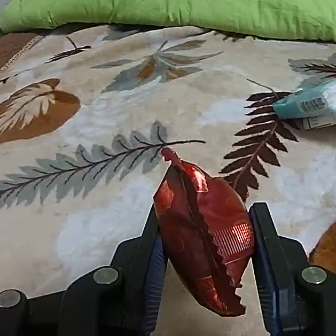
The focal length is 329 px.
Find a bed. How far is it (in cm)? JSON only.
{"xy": [25, 200], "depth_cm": 24.2}
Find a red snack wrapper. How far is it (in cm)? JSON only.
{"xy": [204, 232], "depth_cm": 8.7}
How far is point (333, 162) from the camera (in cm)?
27.6
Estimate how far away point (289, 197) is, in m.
0.246
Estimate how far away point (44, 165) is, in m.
0.280
